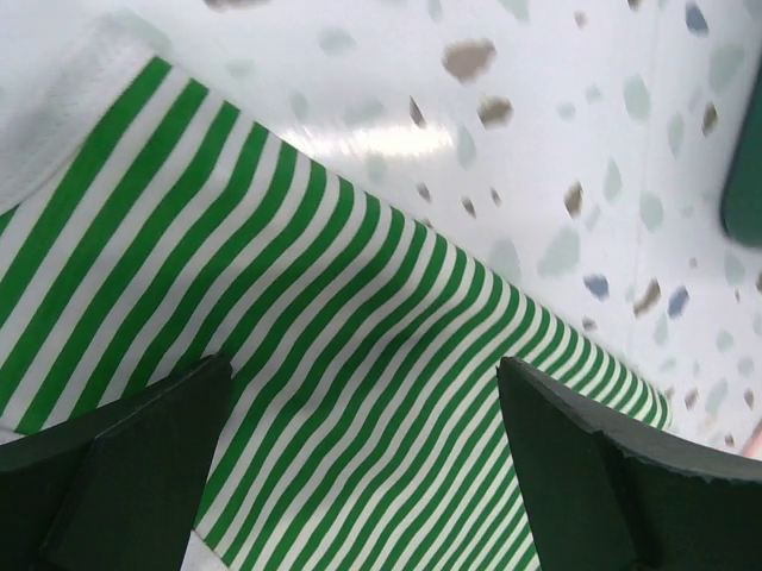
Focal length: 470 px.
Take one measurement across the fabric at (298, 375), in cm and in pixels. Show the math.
Real span ≈ 12.7 cm
Edge pixels: (198, 532), (400, 215)
Span in pixels = √((400 - 198)² + (532 - 215)²) = 376 px
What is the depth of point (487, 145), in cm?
16.9
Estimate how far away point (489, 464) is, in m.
0.201
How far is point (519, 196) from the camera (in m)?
0.180
